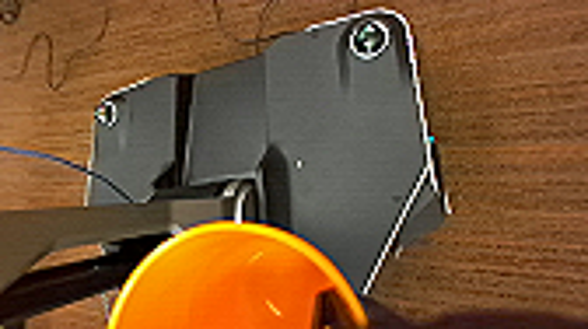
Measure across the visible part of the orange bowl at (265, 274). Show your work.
Actual span ≈ 8.5 cm
Edge pixels: (131, 274), (341, 274)
Span in pixels = 341 − 131 = 210 px
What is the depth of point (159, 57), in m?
0.861
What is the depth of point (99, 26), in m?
0.935
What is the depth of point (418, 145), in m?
0.411
